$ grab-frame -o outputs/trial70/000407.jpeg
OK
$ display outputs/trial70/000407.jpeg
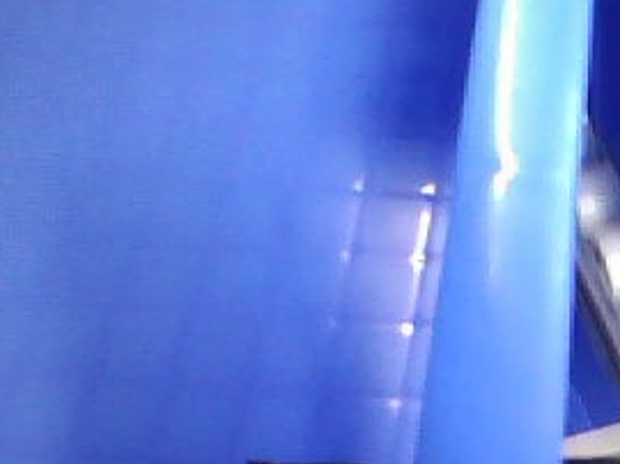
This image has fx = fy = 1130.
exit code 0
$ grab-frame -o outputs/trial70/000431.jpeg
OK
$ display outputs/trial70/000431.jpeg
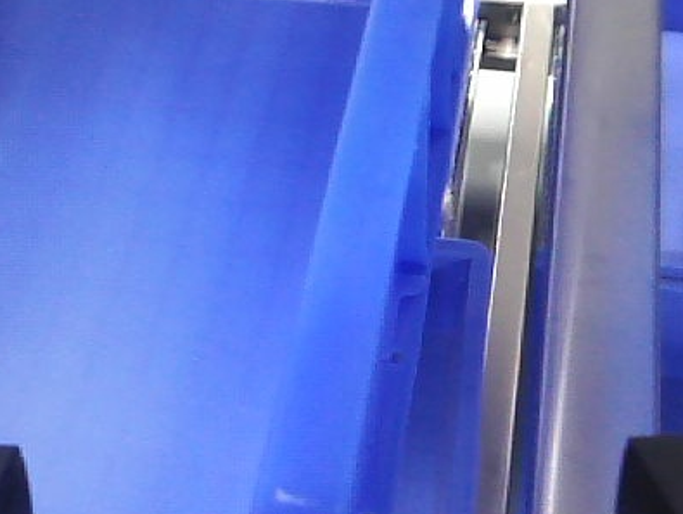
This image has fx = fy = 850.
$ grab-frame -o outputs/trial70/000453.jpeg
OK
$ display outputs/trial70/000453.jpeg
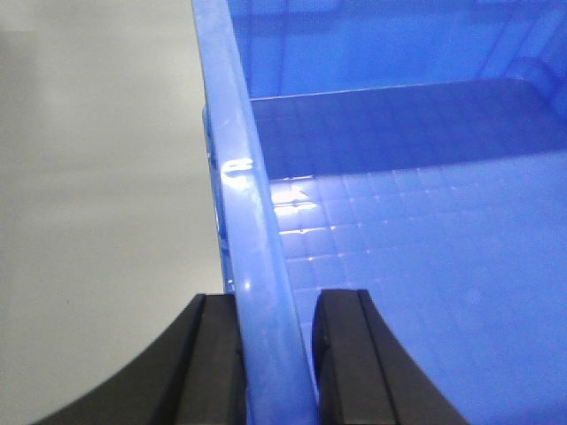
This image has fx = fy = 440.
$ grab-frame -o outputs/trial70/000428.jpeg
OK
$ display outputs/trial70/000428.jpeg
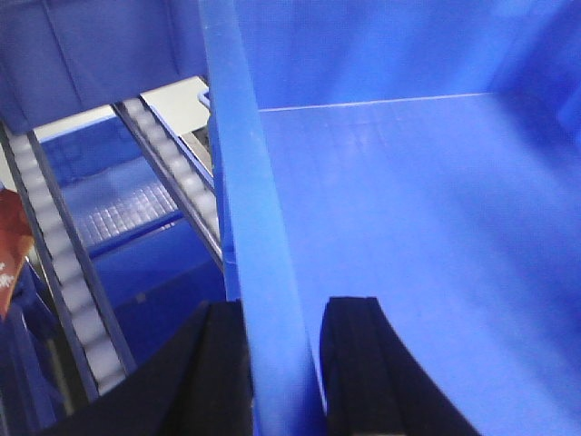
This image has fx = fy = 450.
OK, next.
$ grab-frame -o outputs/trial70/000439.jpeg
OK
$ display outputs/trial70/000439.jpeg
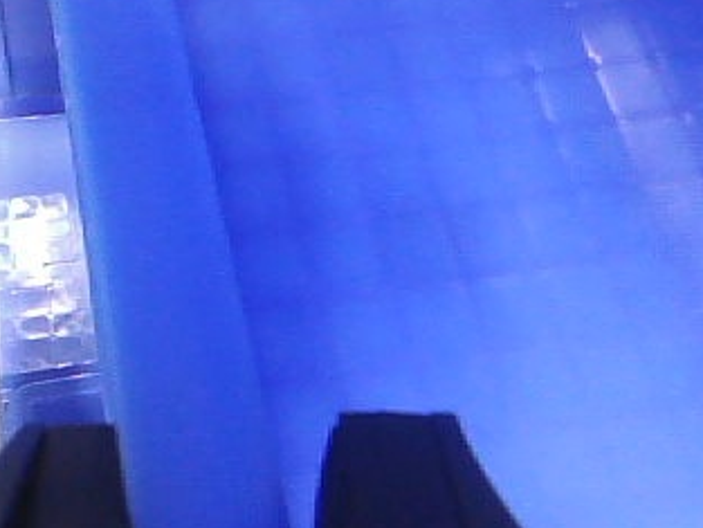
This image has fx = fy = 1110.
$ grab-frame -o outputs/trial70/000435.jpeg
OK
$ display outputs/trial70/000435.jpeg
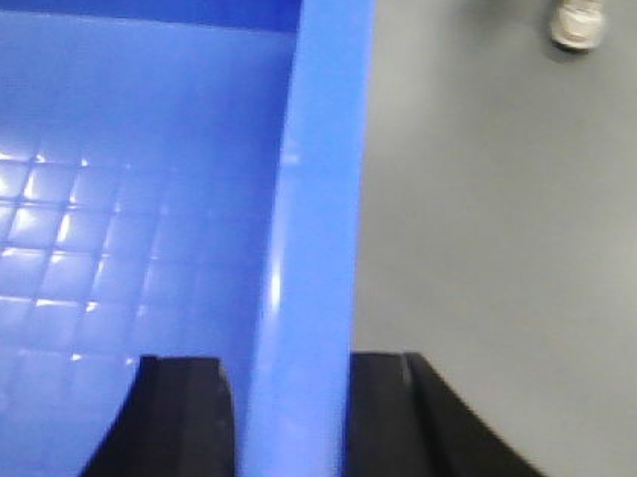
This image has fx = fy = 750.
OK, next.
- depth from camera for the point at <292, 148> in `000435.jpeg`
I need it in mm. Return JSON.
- {"estimate_mm": 170}
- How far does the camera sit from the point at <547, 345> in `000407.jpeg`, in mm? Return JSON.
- {"estimate_mm": 119}
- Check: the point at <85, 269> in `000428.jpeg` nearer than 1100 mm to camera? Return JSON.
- {"estimate": true}
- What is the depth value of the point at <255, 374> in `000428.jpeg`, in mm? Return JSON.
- {"estimate_mm": 96}
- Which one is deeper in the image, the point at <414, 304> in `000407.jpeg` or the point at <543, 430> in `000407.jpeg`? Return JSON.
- {"estimate": "point at <414, 304> in `000407.jpeg`"}
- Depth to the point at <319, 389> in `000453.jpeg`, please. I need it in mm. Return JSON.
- {"estimate_mm": 91}
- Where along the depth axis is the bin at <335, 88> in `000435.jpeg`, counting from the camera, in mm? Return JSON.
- {"estimate_mm": 182}
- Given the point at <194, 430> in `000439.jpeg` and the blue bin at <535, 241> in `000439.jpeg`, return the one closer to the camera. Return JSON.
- {"estimate": "point at <194, 430> in `000439.jpeg`"}
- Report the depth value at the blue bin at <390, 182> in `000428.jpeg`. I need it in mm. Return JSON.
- {"estimate_mm": 345}
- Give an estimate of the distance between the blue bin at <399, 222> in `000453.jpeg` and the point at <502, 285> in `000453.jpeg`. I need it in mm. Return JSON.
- {"estimate_mm": 79}
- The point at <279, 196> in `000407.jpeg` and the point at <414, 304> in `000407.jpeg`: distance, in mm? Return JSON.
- {"estimate_mm": 50}
